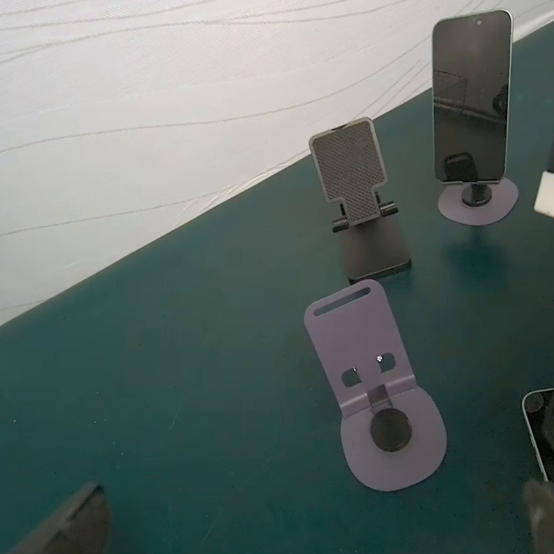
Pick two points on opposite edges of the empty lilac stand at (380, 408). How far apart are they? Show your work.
Actual span: about 15.1 cm
Edge pixels: (332, 294), (413, 484)
Span in pixels = sqrt((413 - 332)^2 + (484 - 294)^2) = 207 px
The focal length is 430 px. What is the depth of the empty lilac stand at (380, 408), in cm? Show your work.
Depth = focal length * actual span / span in pixels = 430 * 15.1 / 207 = 31.4 cm
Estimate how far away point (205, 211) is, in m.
0.66
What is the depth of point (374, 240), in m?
0.49
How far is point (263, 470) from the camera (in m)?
0.36
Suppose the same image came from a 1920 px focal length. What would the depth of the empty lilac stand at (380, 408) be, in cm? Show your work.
Depth = focal length * actual span / span in pixels = 1920 * 15.1 / 207 = 140.1 cm
